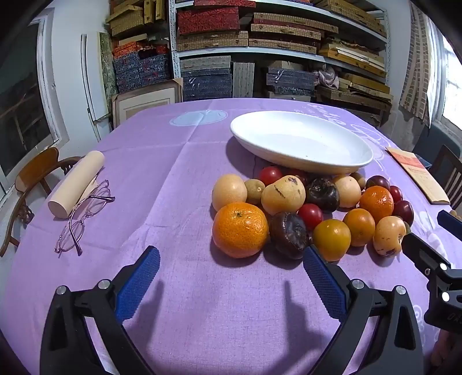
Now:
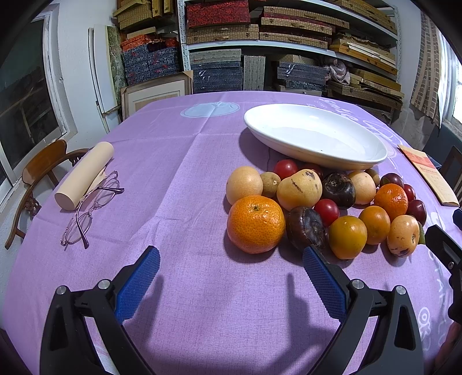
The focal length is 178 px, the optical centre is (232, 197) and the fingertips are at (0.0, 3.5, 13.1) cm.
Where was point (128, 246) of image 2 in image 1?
[120, 252]
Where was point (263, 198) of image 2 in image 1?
[246, 204]
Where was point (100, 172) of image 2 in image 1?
[91, 181]
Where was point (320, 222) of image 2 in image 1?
[303, 226]
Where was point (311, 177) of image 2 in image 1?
[293, 183]
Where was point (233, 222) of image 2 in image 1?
[218, 228]
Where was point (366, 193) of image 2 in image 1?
[351, 196]
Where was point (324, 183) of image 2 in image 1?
[308, 189]
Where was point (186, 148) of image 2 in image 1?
[174, 156]
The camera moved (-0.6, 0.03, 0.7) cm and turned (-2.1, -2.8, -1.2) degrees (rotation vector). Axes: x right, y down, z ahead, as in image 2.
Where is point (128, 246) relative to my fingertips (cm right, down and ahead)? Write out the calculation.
Match in image 1: (120, 252)
Lens distortion: too large to triangulate
Estimated depth ≈ 15.3 cm
Right of the camera ≈ -10.5 cm
Down from the camera ≈ 5.0 cm
From the fingertips = (right, down, depth) − fingertips = (-10.5, 5.0, 15.3) − (0.0, 3.5, 13.1) = (-10.5, 1.5, 2.2) cm
Between the fingers? no
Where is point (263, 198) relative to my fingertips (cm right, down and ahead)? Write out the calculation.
Match in image 1: (246, 204)
Lens distortion: small
Corrected for the turn = (246, 204) rotated by (2.1, 2.8, 1.2) degrees = (255, 198)
Disparity in x = 255 − 263 = -8 px, too small to triangulate
Estimated depth ≈ 14.2 cm
Right of the camera = (x − centre x) × depth / focal length = (263 − 232) × 14.2 / 178 = 2.5 cm
Down from the camera = (y − centre y) × depth / focal length = (198 − 197) × 14.2 / 178 = 0.1 cm
From the fingertips = (right, down, depth) − fingertips = (2.5, 0.1, 14.2) − (0.0, 3.5, 13.1) = (2.5, -3.4, 1.1) cm
Between the fingers? no
